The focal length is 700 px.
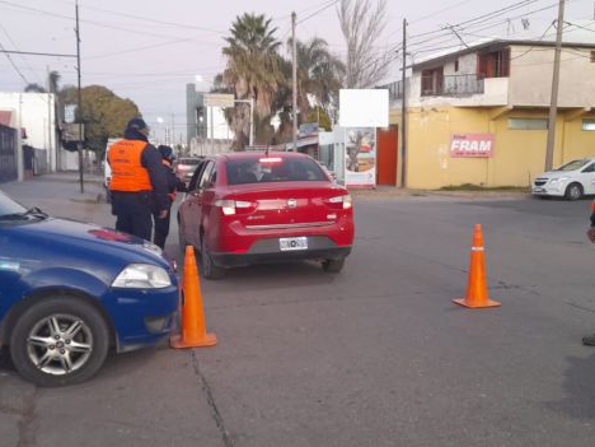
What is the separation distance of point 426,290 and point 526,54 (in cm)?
2494

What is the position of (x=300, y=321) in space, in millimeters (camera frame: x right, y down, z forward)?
(30, 896, 6414)

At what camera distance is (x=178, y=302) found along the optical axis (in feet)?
17.1

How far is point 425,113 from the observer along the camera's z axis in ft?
103

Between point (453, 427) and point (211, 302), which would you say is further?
point (211, 302)

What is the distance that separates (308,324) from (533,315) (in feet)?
7.11

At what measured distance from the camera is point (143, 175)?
25.8ft

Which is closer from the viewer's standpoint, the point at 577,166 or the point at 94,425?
the point at 94,425

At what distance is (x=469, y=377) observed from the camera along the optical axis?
15.7ft

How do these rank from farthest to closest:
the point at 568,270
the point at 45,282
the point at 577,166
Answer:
the point at 577,166
the point at 568,270
the point at 45,282

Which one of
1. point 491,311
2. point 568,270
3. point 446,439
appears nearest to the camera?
point 446,439

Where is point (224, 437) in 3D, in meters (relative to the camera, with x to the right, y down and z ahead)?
(-0.40, 1.17, 3.86)

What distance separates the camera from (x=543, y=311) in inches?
268

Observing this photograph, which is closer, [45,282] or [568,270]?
[45,282]

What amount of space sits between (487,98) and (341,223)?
79.5 ft

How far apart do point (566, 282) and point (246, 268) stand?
4034 millimetres

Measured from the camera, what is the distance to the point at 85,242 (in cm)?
488

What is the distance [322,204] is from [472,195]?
21639 mm

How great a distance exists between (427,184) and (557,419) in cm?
2832

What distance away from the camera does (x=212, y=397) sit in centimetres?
446

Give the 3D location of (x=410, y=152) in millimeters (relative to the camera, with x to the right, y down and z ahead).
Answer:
(5127, -3242, 31852)

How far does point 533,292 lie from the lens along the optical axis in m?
7.75

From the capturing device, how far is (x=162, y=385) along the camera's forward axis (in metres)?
4.71
